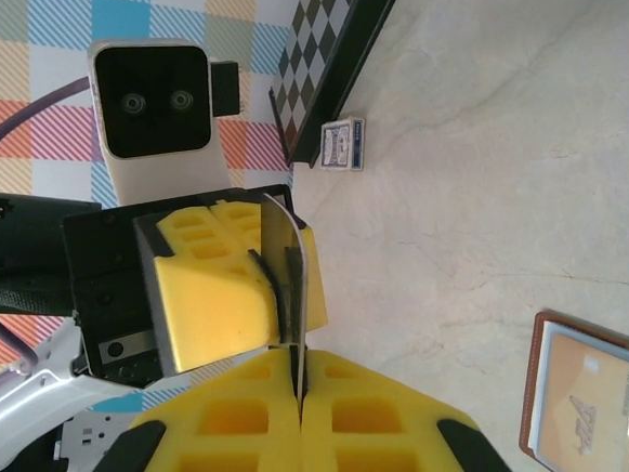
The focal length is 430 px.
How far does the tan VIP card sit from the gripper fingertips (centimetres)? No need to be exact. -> 25 centimetres
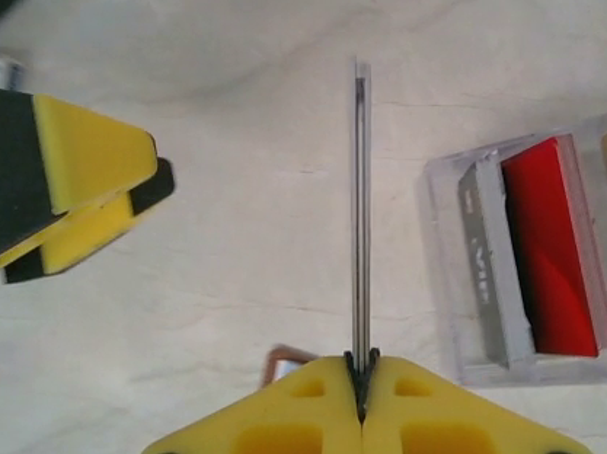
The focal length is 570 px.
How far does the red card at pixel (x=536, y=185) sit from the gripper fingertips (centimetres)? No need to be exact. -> 17 centimetres
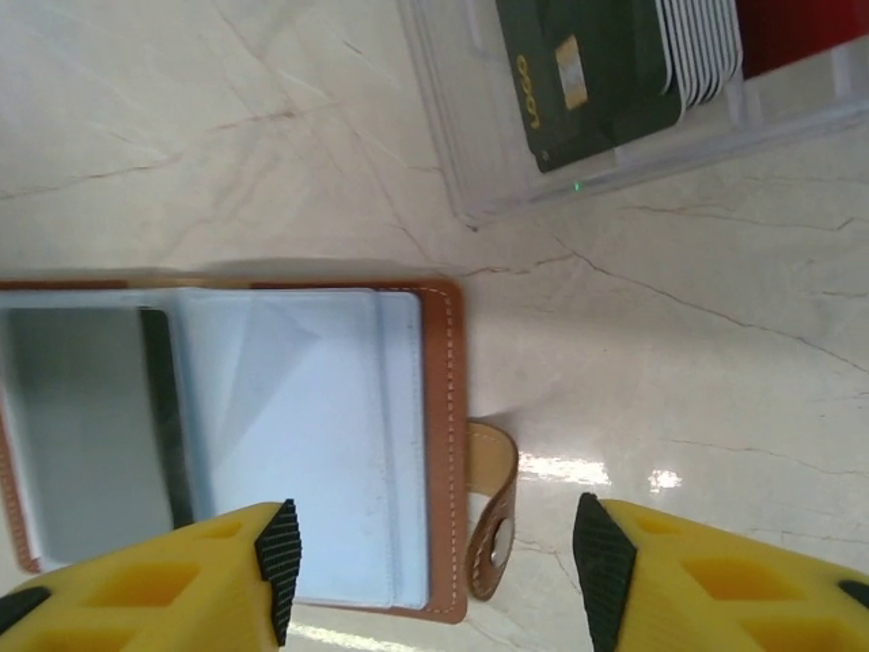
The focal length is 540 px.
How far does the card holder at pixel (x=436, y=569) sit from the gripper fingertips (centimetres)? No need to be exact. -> 7 centimetres
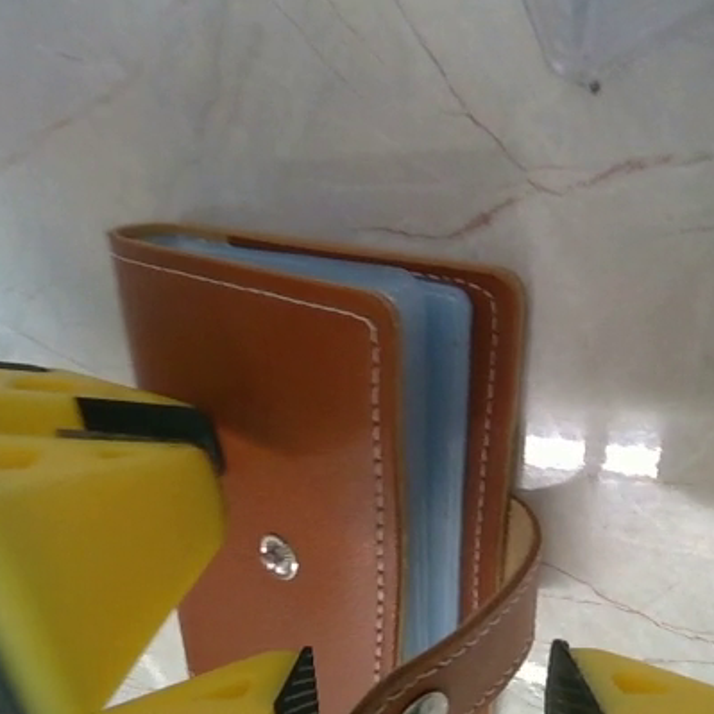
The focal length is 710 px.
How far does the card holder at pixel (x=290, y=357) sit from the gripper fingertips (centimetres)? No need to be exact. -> 5 centimetres
